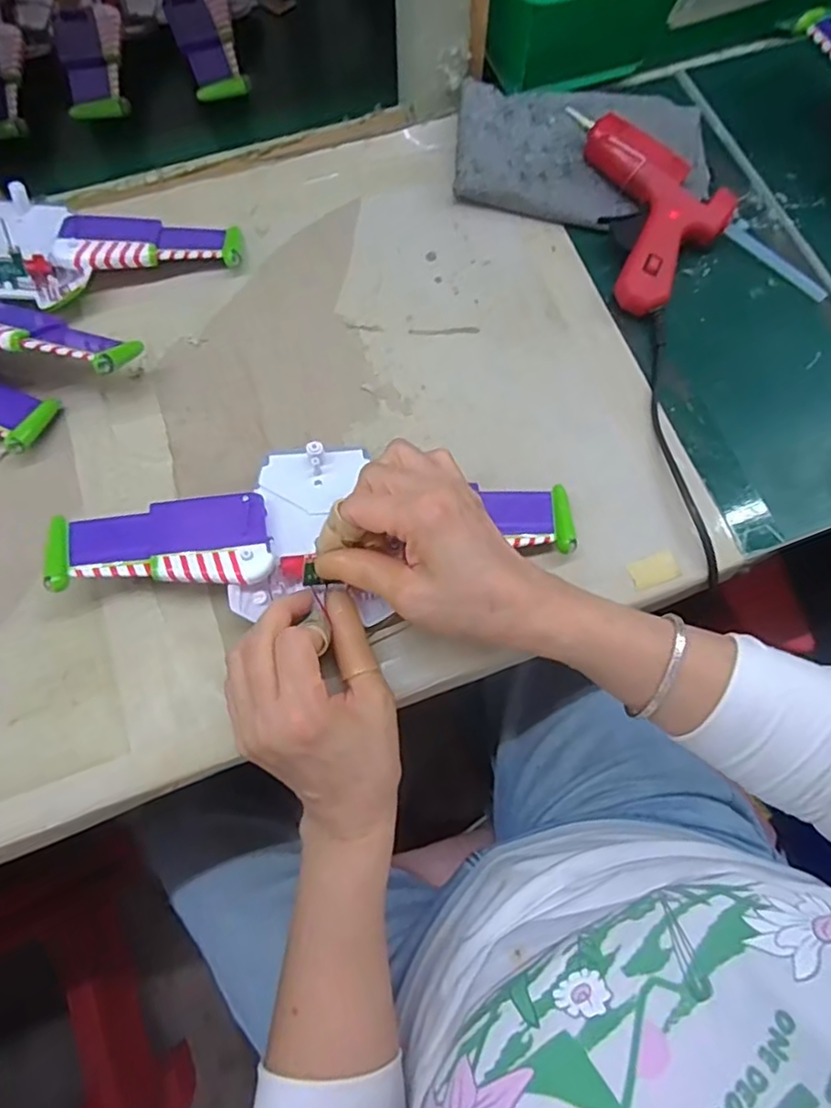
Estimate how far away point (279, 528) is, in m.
0.360
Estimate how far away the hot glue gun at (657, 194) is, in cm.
45.1
